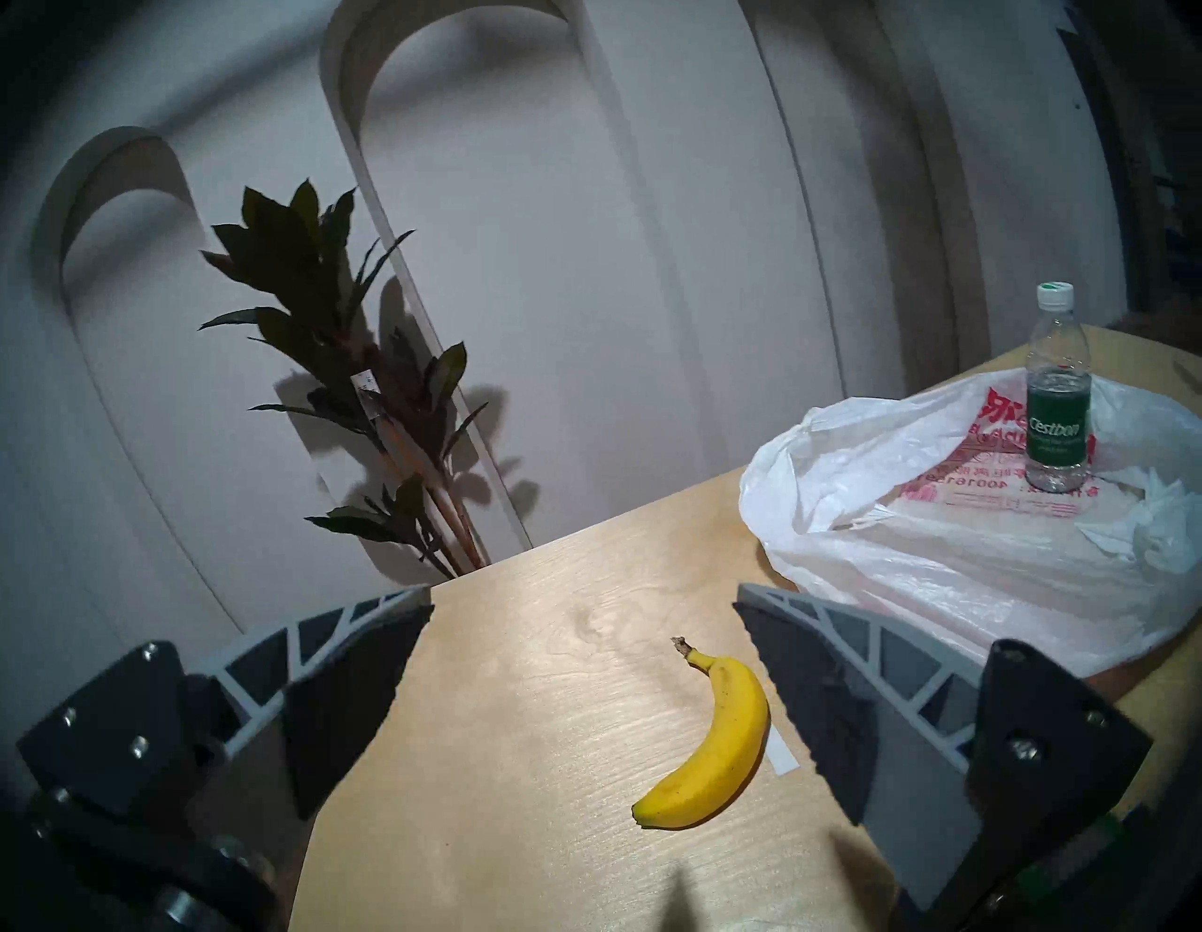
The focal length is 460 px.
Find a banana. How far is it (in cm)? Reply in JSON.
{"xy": [716, 742], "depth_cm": 25.8}
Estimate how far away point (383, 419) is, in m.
1.26
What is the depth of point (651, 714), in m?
0.33
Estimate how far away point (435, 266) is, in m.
1.47
